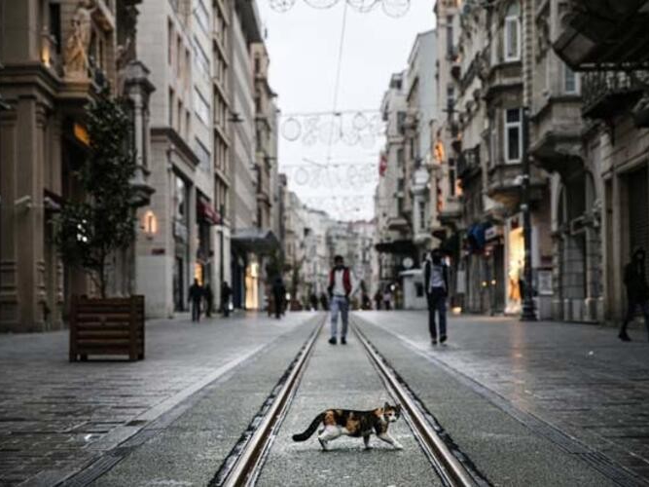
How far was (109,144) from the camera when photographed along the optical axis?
2051cm

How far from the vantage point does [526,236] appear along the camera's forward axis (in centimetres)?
3682

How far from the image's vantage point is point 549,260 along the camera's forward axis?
40.0 meters

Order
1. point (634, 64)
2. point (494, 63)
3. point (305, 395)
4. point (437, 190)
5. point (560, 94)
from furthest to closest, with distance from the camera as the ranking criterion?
point (437, 190) → point (494, 63) → point (560, 94) → point (634, 64) → point (305, 395)

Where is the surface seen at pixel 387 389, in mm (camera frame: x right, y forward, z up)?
(616, 11016, -1417)

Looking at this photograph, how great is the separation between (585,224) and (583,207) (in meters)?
1.89

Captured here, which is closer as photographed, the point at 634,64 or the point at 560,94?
the point at 634,64

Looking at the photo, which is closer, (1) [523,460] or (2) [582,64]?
(1) [523,460]

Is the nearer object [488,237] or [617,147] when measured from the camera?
[617,147]

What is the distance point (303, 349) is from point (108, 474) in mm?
12982

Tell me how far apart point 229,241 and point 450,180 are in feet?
53.7

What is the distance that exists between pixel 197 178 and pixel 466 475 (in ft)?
169

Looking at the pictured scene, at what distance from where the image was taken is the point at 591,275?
31706 mm

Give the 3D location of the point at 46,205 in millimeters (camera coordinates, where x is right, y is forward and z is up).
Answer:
(-7124, 28950, 984)

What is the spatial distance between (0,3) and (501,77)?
21174mm

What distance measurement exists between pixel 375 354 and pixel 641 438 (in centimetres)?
972

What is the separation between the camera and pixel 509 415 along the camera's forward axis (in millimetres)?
8719

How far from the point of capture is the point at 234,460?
21.3 feet

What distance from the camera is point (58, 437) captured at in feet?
25.3

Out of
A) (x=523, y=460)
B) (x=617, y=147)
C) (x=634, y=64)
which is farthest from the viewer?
(x=617, y=147)

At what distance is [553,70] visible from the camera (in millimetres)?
33472

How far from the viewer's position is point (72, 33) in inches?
1231

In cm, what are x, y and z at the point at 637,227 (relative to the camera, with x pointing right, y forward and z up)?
(742, 2680, 38)
